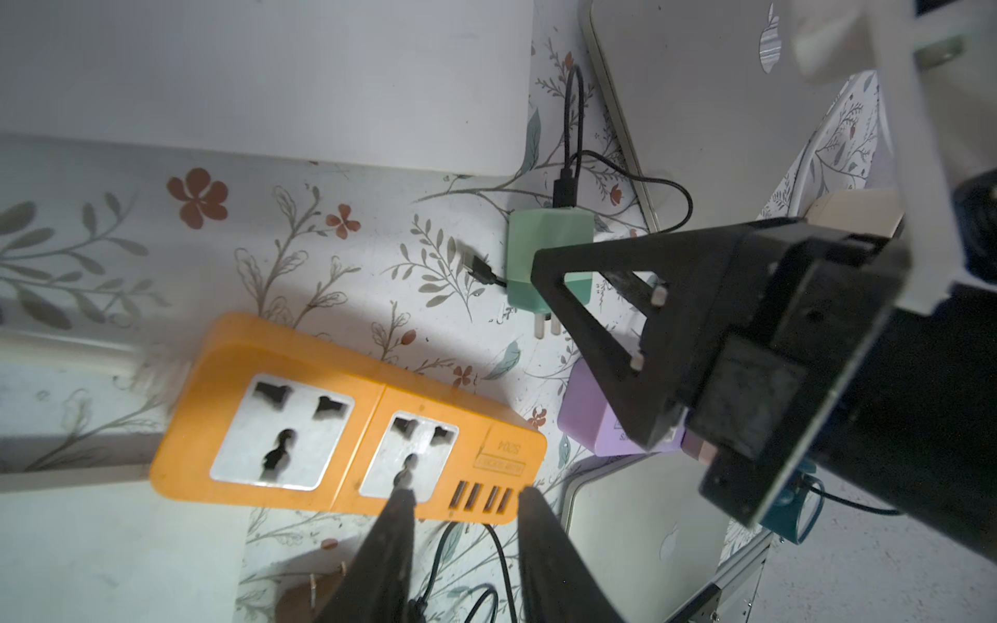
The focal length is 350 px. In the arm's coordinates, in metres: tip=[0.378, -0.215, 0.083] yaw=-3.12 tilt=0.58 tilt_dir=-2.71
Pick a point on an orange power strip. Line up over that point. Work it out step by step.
Orange power strip: at (345, 415)
Going straight down, the gripper lands at: (412, 420)
Error right in the picture ≈ -0.024 m
Error up in the picture ≈ 0.010 m
Picture right, in the arm's axes = (cos(yaw), sin(yaw)) = (cos(-3.12), sin(-3.12)) = (-1.000, -0.022)
Picture up, in the arm's axes = (-sin(yaw), cos(yaw)) = (0.022, -1.000)
Move = error right · picture right + error up · picture up = -0.024 · (-1.000, -0.022) + 0.010 · (0.022, -1.000) = (0.024, -0.009) m
Goal = tip + move = (0.378, -0.215) + (0.024, -0.009) = (0.402, -0.224) m
Length of the move = √(0.024² + (-0.009)²) = 0.026 m
Lined up to begin with (within 0.02 m)? 0.026 ≥ 0.02, so no
